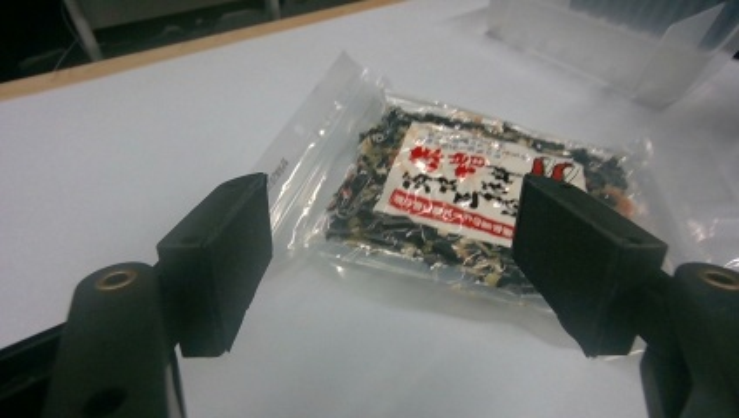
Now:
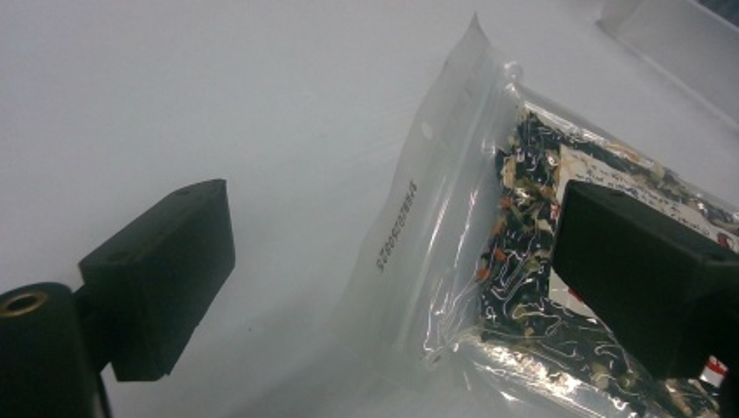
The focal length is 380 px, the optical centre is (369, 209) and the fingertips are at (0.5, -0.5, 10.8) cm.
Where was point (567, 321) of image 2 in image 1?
[385, 220]
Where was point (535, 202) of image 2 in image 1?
[379, 159]
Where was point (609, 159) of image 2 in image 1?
[452, 124]
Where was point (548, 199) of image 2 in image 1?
[388, 155]
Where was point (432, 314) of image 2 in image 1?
[296, 230]
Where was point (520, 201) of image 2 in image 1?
[369, 160]
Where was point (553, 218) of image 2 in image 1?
[390, 166]
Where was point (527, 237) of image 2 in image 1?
[367, 179]
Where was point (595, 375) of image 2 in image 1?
[405, 249]
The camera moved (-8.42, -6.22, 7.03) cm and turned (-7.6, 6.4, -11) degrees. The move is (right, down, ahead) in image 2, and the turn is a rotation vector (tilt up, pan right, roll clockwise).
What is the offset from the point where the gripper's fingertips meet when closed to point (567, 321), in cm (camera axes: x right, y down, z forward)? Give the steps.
Same point in image 1: (385, 220)
Lens distortion: small
Corrected for the turn = (385, 220) rotated by (7.6, -6.4, 11) degrees = (345, 168)
Shift in x = 345 − 567 = -222 px
Pixels from centre = 345 − 369 = -24 px
Depth = (focal length × move right − pixels from centre × move ahead) ÷ shift = (380 × (-8.42) − (-24) × 7.03) ÷ (-222) = (-3199.6 − (-168.72)) ÷ (-222) = -3030.88 ÷ (-222) = 13.7 cm
Right of the camera = (x − centre x) × depth ÷ focal length = (567 − 369) × 13.7 ÷ 380 = 7.1 cm
Down from the camera = (y − centre y) × depth ÷ focal length = (321 − 209) × 13.7 ÷ 380 = 4.0 cm
From the fingertips = (right, down, depth) − fingertips = (7.1, 4.0, 13.7) − (0.5, -0.5, 10.8) = (6.6, 4.5, 2.9) cm
If I closed now, would that point be between the fingertips? no
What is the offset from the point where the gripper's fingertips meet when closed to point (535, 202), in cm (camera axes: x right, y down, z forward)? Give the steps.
Same point in image 1: (379, 159)
Lens distortion: small
Corrected for the turn = (379, 159) rotated by (7.6, -6.4, 11) degrees = (351, 105)
Shift in x = 351 − 535 = -184 px
Pixels from centre = 351 − 369 = -18 px
Depth = (focal length × move right − pixels from centre × move ahead) ÷ shift = (380 × (-8.42) − (-18) × 7.03) ÷ (-184) = (-3199.6 − (-126.54)) ÷ (-184) = -3073.06 ÷ (-184) = 16.7 cm
Right of the camera = (x − centre x) × depth ÷ focal length = (535 − 369) × 16.7 ÷ 380 = 7.3 cm
Down from the camera = (y − centre y) × depth ÷ focal length = (202 − 209) × 16.7 ÷ 380 = -0.3 cm
From the fingertips = (right, down, depth) − fingertips = (7.3, -0.3, 16.7) − (0.5, -0.5, 10.8) = (6.8, 0.2, 5.9) cm
If I closed now, would that point be between the fingertips? no
